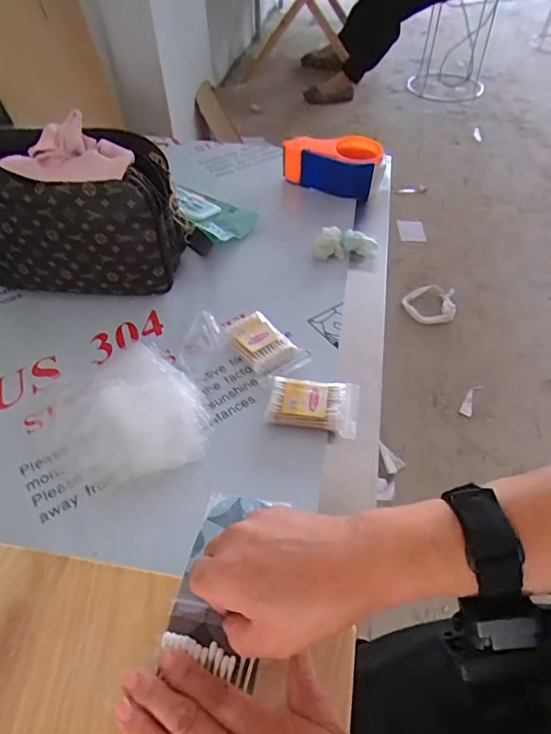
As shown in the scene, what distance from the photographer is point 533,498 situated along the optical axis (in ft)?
0.846

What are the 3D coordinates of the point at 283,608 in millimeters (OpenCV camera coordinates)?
(4, 129, 258)

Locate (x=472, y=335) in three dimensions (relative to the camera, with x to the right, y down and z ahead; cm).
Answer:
(51.3, -8.2, 126.0)

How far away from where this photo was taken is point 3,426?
1.615 ft

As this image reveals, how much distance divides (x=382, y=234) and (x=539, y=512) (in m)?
0.643

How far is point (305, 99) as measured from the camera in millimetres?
2376

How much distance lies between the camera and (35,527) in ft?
1.391

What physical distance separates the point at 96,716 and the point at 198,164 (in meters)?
0.792

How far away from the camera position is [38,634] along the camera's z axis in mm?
319

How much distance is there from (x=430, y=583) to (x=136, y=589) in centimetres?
19.9

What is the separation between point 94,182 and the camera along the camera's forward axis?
49.1cm

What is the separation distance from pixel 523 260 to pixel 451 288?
0.945 ft

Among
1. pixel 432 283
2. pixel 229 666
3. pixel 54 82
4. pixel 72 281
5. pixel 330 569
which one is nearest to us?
pixel 330 569

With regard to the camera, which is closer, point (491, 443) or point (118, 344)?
point (118, 344)

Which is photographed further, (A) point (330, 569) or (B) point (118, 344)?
(B) point (118, 344)

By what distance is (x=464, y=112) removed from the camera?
7.606 feet

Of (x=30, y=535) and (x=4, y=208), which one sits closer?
(x=30, y=535)

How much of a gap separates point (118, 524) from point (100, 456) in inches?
2.59

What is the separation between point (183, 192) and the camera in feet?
2.393

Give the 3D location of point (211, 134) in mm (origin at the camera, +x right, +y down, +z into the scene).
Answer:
(-229, -837, 1741)

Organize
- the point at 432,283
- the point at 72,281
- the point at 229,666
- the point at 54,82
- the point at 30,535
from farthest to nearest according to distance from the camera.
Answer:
the point at 432,283 > the point at 54,82 > the point at 72,281 > the point at 30,535 > the point at 229,666

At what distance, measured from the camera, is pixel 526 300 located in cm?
134.5

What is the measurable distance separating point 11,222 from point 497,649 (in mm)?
582
